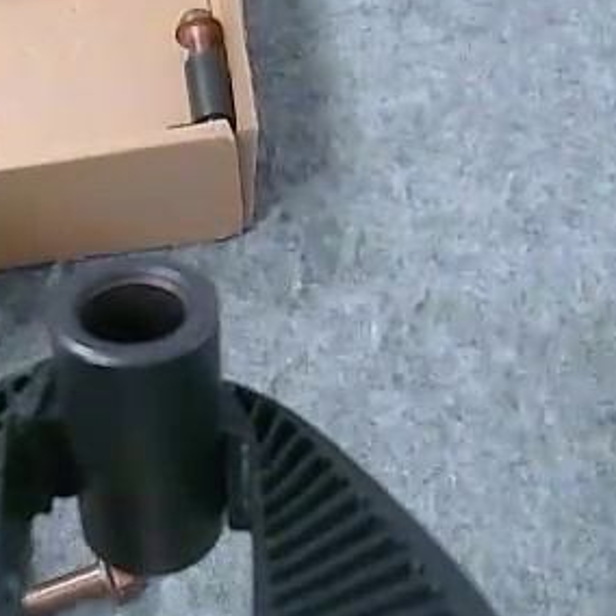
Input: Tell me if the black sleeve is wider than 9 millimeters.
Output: Yes
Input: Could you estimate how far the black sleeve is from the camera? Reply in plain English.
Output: It's 114 millimeters away.
